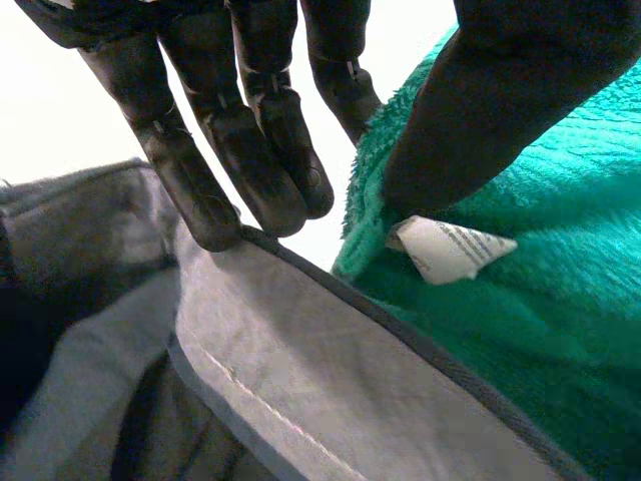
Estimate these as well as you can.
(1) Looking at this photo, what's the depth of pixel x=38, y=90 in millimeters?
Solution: 483 mm
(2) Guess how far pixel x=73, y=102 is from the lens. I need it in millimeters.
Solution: 502 mm
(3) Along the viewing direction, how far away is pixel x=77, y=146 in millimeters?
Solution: 515 mm
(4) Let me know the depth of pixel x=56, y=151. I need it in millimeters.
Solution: 505 mm
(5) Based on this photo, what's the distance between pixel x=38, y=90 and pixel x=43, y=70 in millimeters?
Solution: 25 mm
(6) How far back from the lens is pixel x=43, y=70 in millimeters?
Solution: 481 mm
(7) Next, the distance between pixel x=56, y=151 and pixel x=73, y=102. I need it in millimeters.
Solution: 67 mm
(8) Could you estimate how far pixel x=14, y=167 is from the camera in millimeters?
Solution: 488 mm
